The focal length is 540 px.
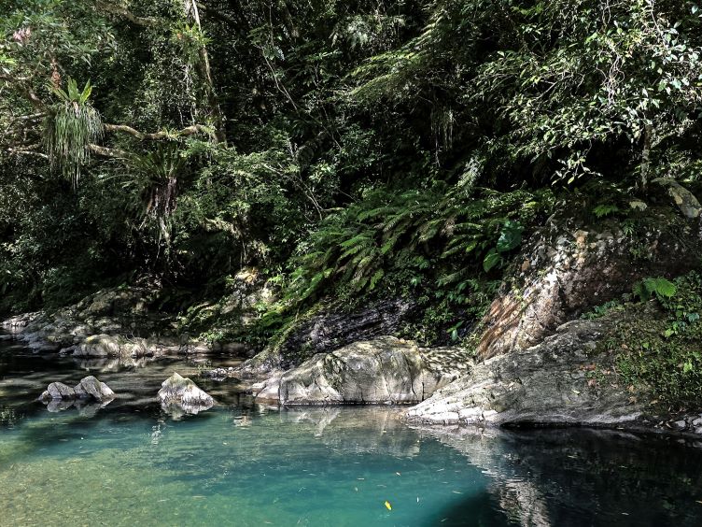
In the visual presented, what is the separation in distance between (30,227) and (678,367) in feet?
59.7

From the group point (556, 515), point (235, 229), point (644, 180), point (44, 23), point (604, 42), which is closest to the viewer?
point (556, 515)

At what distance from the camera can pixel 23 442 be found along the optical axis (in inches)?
218

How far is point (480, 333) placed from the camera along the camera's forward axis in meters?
7.54

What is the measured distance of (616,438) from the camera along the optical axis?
5418 millimetres

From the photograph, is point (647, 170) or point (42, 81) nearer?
point (647, 170)

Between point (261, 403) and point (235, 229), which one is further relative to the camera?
point (235, 229)

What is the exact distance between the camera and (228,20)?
13659 millimetres

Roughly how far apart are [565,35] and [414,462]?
5960 millimetres

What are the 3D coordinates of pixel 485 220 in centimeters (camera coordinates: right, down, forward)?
(215, -68, 852)

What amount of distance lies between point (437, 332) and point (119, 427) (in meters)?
4.62

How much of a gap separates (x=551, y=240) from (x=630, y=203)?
43.4 inches

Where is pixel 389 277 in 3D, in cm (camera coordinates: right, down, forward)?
(69, 26, 943)

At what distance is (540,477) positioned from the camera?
14.5 ft

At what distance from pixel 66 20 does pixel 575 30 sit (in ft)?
28.1

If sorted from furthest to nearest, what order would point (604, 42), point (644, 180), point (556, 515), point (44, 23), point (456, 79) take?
point (456, 79) → point (44, 23) → point (644, 180) → point (604, 42) → point (556, 515)

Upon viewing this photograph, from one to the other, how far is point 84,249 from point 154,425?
13.7m

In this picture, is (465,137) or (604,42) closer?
(604,42)

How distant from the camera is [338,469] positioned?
4.75 m

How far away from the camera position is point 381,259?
9742mm

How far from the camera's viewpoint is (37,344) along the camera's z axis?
12505 mm

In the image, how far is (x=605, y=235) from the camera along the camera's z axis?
6.92 m

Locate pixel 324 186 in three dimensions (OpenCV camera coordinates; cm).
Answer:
(-63, -185, 1286)
